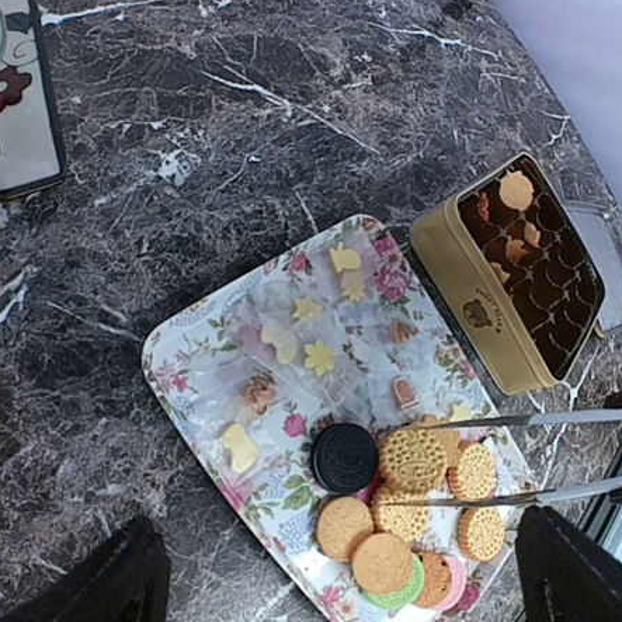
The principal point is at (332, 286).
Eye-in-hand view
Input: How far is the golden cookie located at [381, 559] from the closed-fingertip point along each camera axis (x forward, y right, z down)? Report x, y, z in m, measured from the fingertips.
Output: (0.179, 0.028, 0.118)
